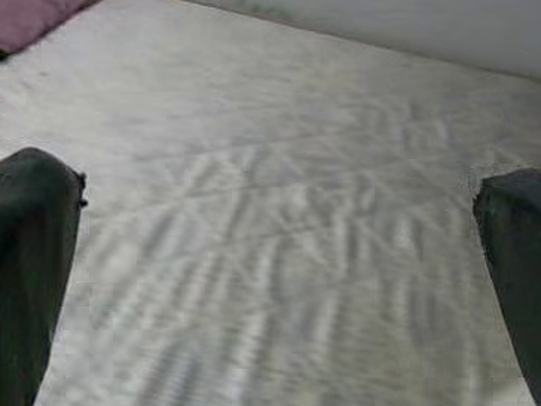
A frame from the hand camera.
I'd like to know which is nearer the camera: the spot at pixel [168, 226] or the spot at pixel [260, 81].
spot at pixel [168, 226]
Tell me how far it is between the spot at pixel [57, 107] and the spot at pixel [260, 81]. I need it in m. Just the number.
0.365
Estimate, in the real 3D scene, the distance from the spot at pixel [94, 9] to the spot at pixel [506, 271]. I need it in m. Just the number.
1.238
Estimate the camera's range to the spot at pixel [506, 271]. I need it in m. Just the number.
0.098
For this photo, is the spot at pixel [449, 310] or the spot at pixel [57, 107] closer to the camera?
spot at pixel [449, 310]
